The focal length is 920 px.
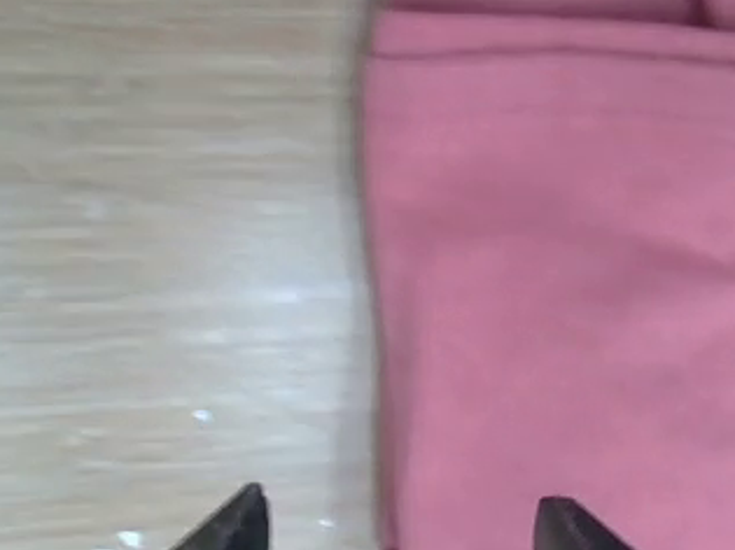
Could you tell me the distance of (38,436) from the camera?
0.935 ft

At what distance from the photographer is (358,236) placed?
28.1 centimetres

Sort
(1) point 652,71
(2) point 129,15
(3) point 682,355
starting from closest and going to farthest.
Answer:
1. (2) point 129,15
2. (1) point 652,71
3. (3) point 682,355

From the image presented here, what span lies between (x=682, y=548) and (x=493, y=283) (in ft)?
0.41

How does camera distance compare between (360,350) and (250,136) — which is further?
(360,350)

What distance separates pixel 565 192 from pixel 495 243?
2.7cm

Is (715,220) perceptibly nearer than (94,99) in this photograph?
No

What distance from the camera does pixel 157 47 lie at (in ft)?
0.84

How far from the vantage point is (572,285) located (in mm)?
292

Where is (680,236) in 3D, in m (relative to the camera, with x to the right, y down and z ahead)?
(0.102, -0.012, 0.296)

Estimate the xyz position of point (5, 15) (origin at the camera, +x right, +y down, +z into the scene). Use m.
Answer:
(-0.091, -0.065, 0.248)

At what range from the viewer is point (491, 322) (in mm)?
291

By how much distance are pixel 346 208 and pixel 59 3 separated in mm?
92

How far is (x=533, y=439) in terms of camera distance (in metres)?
0.30

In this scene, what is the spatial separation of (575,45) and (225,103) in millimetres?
101

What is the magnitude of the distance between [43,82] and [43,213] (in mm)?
35

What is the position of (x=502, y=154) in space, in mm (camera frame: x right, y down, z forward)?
(41, -35, 280)

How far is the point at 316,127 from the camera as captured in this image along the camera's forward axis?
26.9 cm

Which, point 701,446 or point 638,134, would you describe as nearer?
point 638,134

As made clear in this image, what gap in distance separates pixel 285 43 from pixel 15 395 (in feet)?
0.43

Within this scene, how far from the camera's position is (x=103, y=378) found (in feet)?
0.93

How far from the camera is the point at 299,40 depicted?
26.1 cm

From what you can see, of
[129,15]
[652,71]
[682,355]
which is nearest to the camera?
[129,15]
